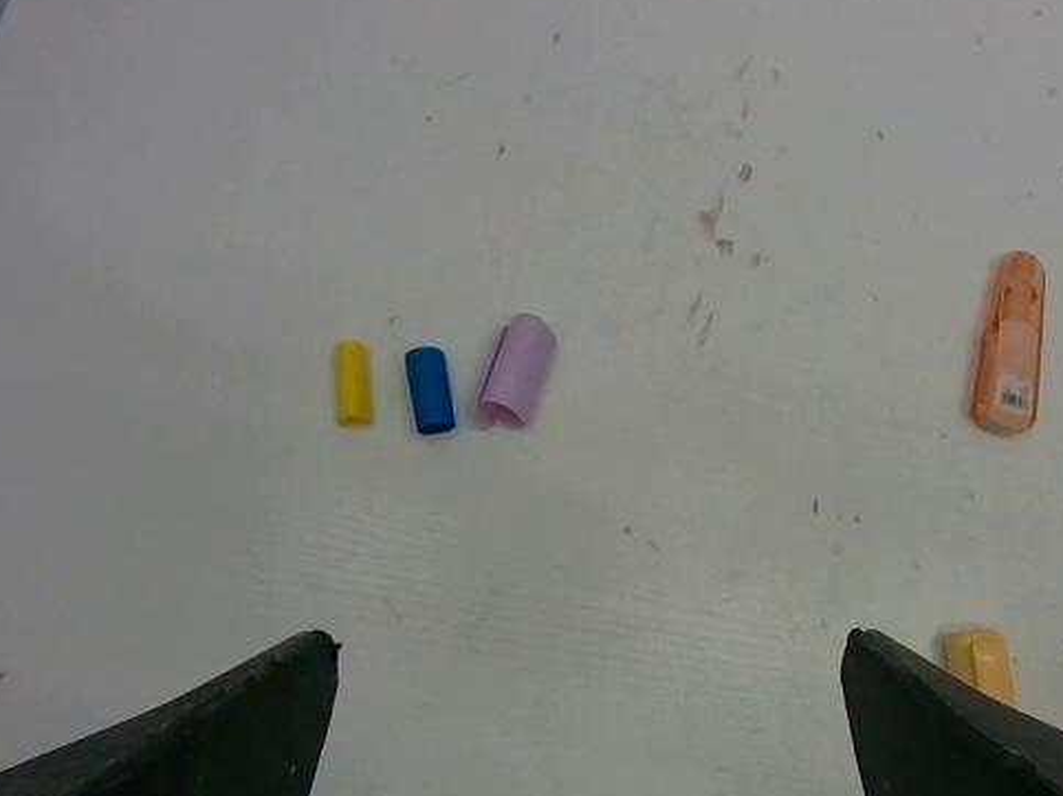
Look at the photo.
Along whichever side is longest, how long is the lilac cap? Roughly 42mm at its longest.
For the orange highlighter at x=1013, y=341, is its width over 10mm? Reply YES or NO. YES
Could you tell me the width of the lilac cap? 22mm, roughly.
